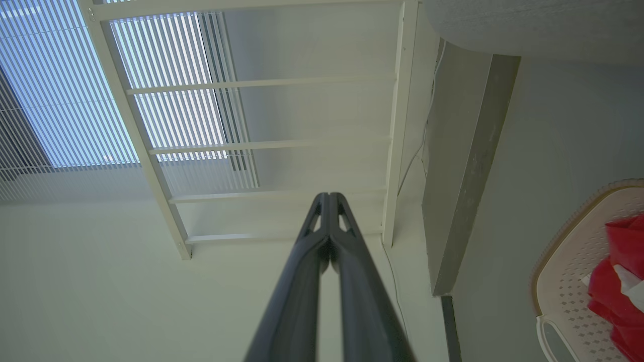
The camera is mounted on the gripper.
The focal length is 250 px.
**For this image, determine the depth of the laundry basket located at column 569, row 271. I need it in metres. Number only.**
0.381

